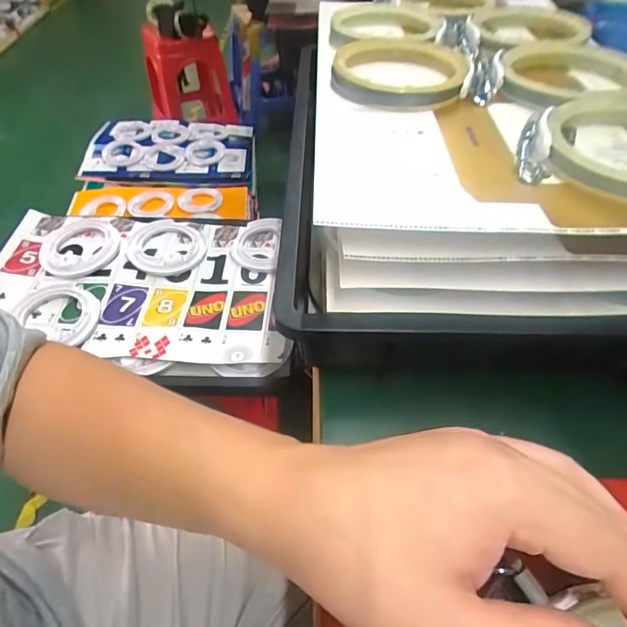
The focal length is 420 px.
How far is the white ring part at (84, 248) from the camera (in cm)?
73.6
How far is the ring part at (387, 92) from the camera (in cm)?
39.4
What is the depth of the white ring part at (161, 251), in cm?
75.1
